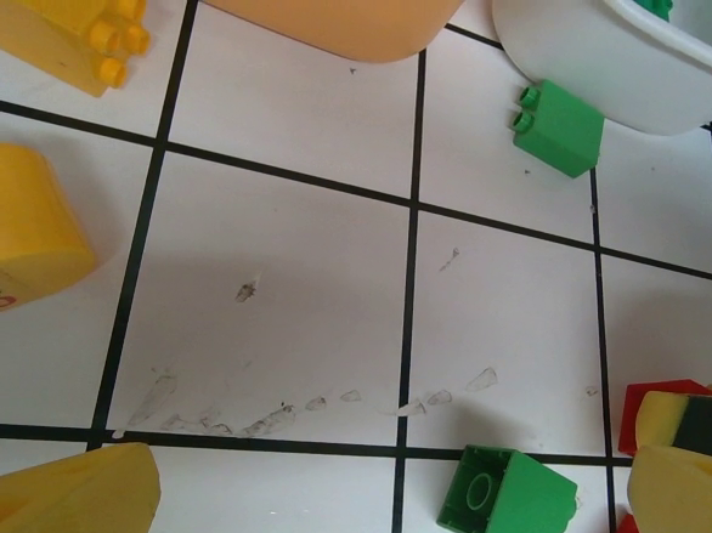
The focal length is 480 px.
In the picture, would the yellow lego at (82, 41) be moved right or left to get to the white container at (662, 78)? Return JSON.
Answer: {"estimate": "right"}
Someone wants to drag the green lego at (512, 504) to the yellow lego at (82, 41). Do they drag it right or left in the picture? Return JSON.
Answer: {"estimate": "left"}
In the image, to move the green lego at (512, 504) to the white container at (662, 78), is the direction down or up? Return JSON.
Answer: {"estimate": "up"}
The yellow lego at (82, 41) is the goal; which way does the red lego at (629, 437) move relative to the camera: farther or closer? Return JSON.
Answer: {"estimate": "closer"}
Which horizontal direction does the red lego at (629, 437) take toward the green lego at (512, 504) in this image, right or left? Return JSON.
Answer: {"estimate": "left"}
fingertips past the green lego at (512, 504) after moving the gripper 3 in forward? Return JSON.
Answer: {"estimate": true}
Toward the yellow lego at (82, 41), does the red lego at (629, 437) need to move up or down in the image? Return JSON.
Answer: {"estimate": "up"}
